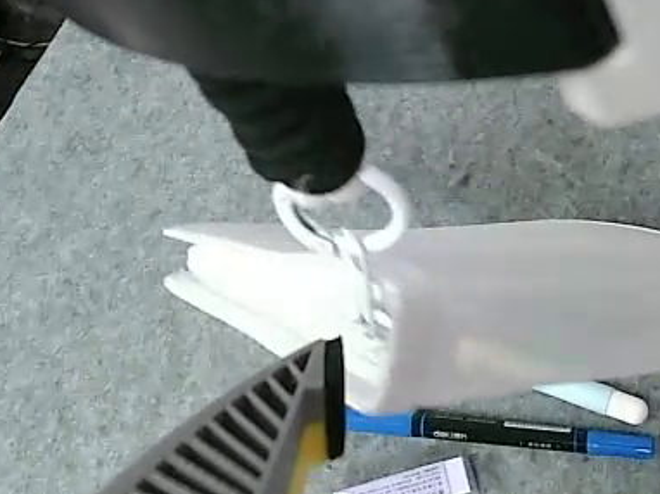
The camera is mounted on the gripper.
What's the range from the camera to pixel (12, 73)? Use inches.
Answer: Somewhere near 63.8 in.
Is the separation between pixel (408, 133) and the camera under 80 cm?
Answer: yes
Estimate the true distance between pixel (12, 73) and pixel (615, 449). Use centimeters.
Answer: Somewhere around 157.3 cm.
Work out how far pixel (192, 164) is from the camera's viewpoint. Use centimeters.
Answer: 45.5 cm from the camera.
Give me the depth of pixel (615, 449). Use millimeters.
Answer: 306 mm or so.
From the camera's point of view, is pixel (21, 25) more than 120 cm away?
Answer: yes
